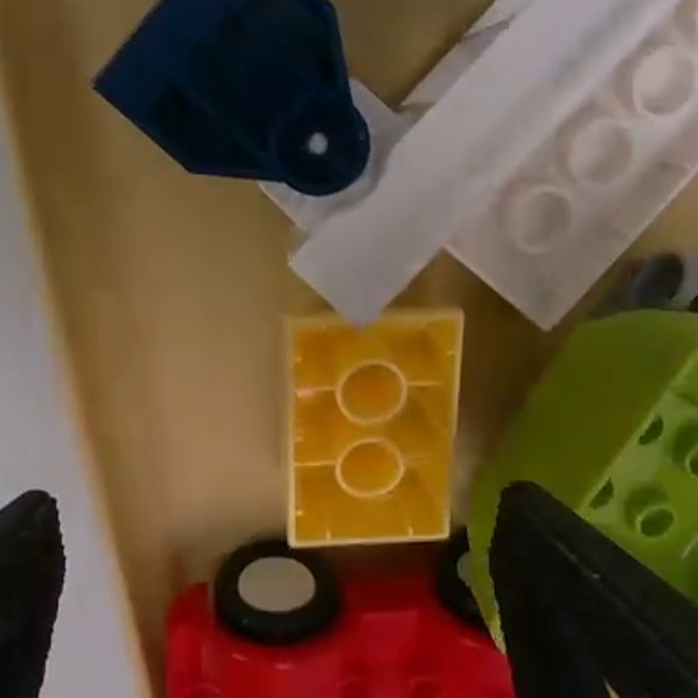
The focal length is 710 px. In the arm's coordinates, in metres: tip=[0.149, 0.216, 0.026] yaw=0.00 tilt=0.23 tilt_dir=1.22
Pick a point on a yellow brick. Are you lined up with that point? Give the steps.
Yellow brick: at (371, 428)
Where the gripper would land: (257, 359)
Error right in the image: about 0.022 m
Error up in the image: about -0.007 m
Image right, in the arm's axes = (cos(yaw), sin(yaw)) = (cos(0.00), sin(0.00)) = (1.000, 0.000)
Image up, in the arm's axes = (-sin(yaw), cos(yaw)) = (0.000, 1.000)
Move = error right * image right + error up * image up = 0.022 * (1.000, 0.000) + (-0.007) * (0.000, 1.000) = (0.022, -0.007) m
Target = tip + move = (0.149, 0.216) + (0.022, -0.007) = (0.171, 0.209) m
Distance to move = sqrt(0.022^2 + (-0.007)^2) = 0.023 m
Lined up (within 0.02 m)? 0.023 >= 0.02, so no
